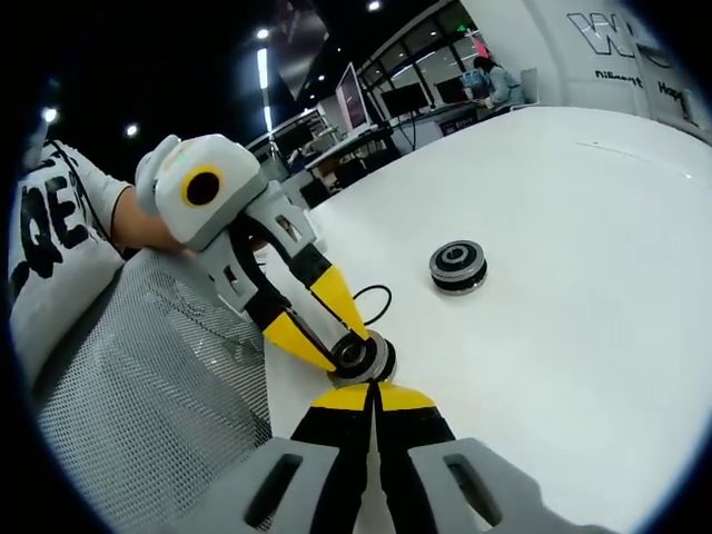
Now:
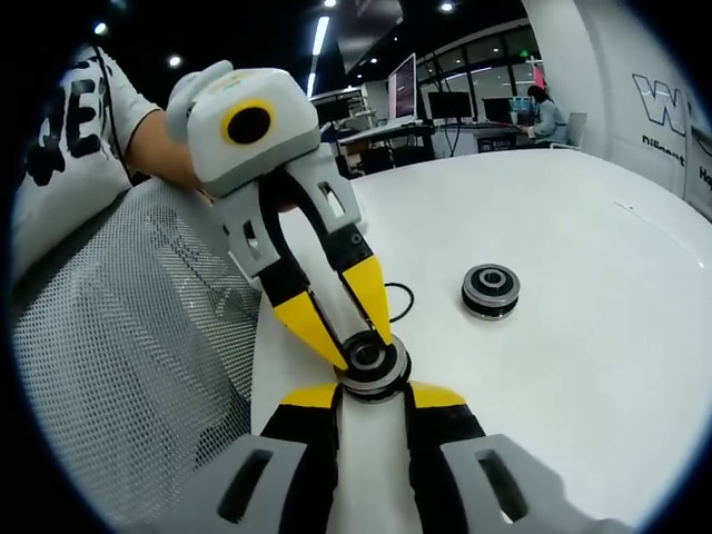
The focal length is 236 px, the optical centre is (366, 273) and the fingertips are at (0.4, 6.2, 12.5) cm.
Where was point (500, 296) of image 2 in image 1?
[465, 268]
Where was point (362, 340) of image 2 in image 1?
[346, 343]
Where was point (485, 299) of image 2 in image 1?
[452, 275]
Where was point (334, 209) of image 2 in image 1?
[293, 236]
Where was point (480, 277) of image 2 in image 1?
[442, 257]
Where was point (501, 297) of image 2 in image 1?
[466, 269]
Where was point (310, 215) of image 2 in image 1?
[276, 246]
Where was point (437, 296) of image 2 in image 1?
[411, 285]
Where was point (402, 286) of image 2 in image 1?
[379, 286]
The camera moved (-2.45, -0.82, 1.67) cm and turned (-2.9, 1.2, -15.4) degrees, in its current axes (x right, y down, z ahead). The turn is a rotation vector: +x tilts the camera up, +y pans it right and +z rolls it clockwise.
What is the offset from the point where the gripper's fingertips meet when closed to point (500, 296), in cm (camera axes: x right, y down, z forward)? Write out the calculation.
Same point in image 1: (465, 268)
Lens distortion: too large to triangulate
Depth by eye ≈ 13.3 cm
Right of the camera ≈ 8.5 cm
Down from the camera ≈ 1.5 cm
From the fingertips = (right, down, depth) − fingertips = (8.5, 1.5, 13.3) − (0.4, 6.2, 12.5) = (8.1, -4.7, 0.8) cm
Between the fingers? no
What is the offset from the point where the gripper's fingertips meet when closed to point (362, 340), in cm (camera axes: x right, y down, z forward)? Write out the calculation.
Same point in image 1: (346, 343)
Lens distortion: small
Without the rotation = (346, 343) rotated by (2.9, -1.2, 15.4) degrees = (325, 322)
Shift in x = 325 − 362 = -37 px
Pixels from centre = 325 − 366 = -41 px
Depth = (focal length × move right − pixels from centre × move ahead) / shift = (236 × (-2.45) − (-41) × 1.67) / (-37) = (-578.2 − (-68.47)) / (-37) = -509.73 / (-37) = 13.8 cm
Right of the camera ≈ -0.3 cm
Down from the camera ≈ 4.1 cm
From the fingertips = (right, down, depth) − fingertips = (-0.3, 4.1, 13.8) − (0.4, 6.2, 12.5) = (-0.7, -2.1, 1.3) cm
Between the fingers? no
